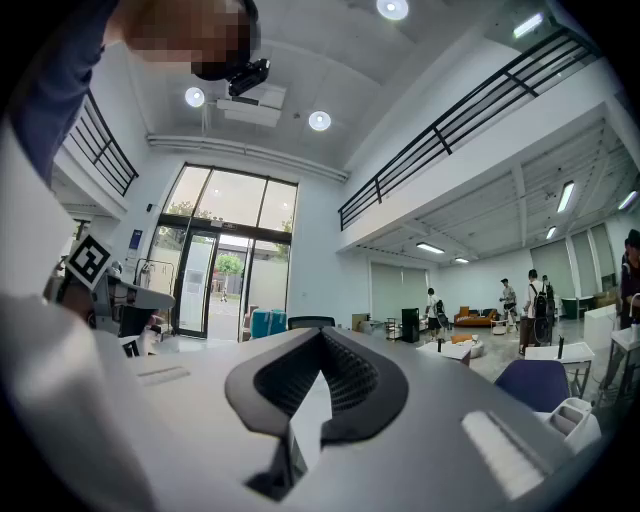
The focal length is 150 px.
**Question:** Quick check: how far is the point at (362, 283) from the point at (414, 214)?
(a) 1.56 metres
(b) 2.49 metres
**Answer:** (b) 2.49 metres

**Question:** I need to know which of the point at (414, 214) and the point at (351, 164) is farther from the camera.
(a) the point at (351, 164)
(b) the point at (414, 214)
**Answer:** (a) the point at (351, 164)

**Question:** Is the point at (291, 263) more than 2 metres from where the picture was taken?
(a) Yes
(b) No
**Answer:** (a) Yes

